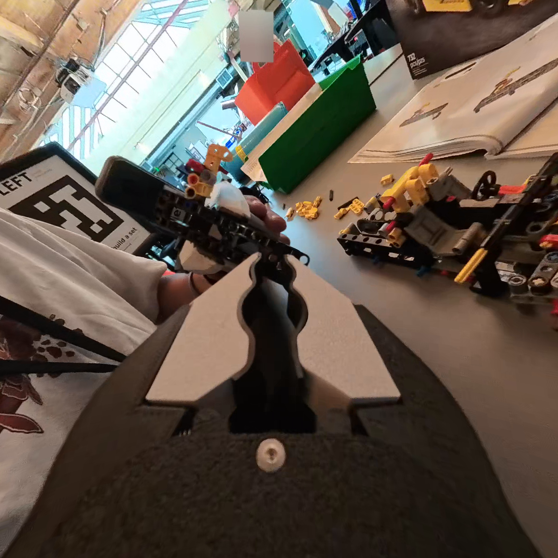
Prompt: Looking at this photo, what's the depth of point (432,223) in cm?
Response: Around 19.4 centimetres

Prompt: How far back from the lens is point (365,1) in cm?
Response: Around 325.7 centimetres

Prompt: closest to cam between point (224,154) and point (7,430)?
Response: Point (224,154)

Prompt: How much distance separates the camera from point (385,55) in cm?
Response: Around 80.4 centimetres

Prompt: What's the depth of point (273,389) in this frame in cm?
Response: Around 20.8 centimetres

